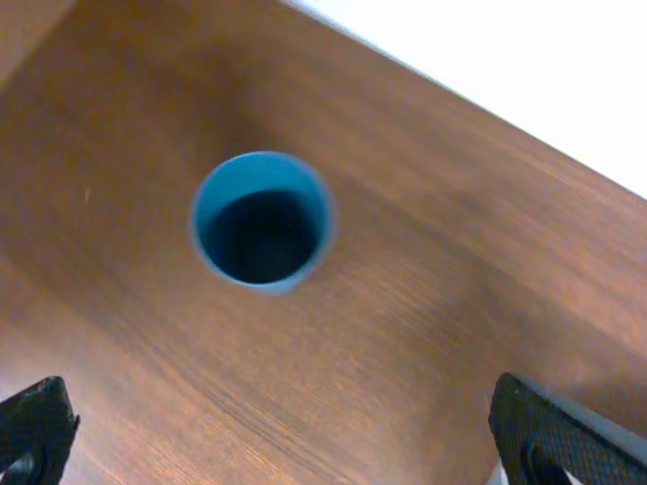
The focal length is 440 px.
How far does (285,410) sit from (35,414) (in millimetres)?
362

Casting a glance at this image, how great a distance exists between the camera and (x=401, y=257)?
45.4 cm

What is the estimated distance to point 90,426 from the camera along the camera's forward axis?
40.1 centimetres

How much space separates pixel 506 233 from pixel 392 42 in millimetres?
243

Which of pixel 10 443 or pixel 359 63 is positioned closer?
pixel 10 443

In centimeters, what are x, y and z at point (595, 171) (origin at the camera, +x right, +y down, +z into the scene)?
(28.8, -7.6, 48.9)

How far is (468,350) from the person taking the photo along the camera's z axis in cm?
43.7

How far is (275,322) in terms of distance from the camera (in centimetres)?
43.2

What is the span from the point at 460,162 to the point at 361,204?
0.382 feet

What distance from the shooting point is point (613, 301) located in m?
0.46

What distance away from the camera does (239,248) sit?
43.9 centimetres

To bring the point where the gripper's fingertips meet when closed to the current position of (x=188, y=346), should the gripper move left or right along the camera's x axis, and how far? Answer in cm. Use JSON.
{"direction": "left", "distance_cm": 12.5}

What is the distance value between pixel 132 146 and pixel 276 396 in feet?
1.00

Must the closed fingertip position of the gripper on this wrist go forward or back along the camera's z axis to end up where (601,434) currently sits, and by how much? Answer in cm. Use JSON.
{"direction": "back", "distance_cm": 2.5}

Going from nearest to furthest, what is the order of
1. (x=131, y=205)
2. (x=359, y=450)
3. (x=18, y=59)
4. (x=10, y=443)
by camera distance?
(x=10, y=443) → (x=359, y=450) → (x=131, y=205) → (x=18, y=59)

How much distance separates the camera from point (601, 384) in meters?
0.44

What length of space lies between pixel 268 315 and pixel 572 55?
1.172 feet

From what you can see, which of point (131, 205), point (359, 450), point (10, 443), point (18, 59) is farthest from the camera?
point (18, 59)

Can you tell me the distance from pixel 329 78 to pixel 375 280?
0.23 metres

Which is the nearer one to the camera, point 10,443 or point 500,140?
point 10,443

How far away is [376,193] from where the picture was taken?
1.536ft

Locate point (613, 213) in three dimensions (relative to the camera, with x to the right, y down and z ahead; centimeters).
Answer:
(30.1, -3.0, 47.9)

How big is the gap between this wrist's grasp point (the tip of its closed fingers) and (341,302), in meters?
0.35

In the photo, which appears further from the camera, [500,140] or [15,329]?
[500,140]

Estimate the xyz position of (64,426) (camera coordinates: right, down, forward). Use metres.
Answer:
(-0.055, 0.039, 0.087)

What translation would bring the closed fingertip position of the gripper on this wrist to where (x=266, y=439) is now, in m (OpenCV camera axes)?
(-0.045, 0.152, 0.314)

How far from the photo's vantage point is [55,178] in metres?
0.45
